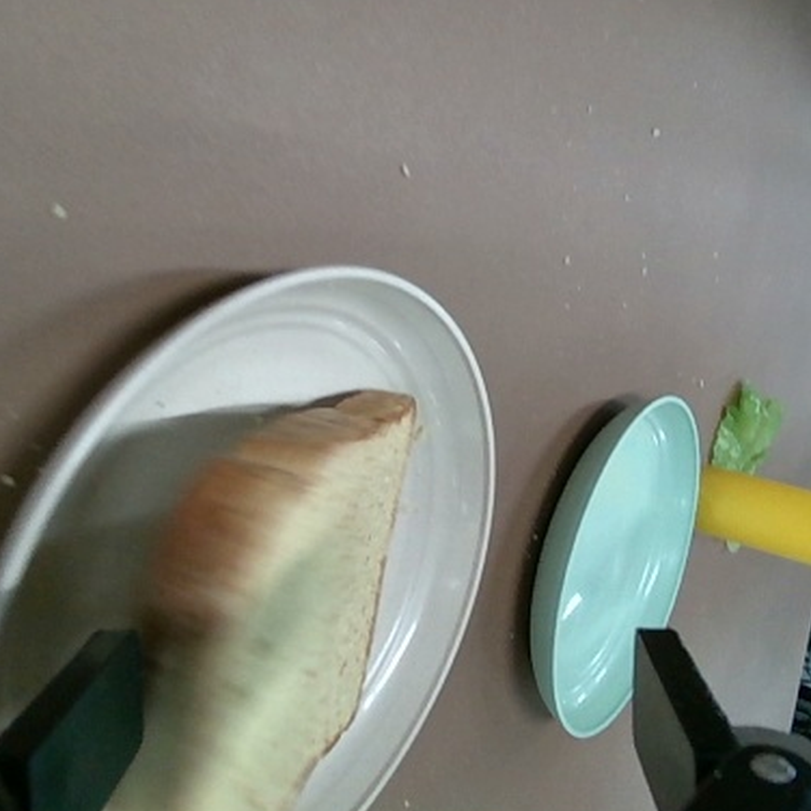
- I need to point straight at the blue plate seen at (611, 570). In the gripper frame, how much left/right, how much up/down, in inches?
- Right by 4.5 in and down by 4.6 in.
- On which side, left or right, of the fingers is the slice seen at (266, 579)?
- Left.
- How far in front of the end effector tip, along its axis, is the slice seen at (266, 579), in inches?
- 0.6 in.
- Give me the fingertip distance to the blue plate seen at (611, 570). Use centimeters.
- 38.1 cm.
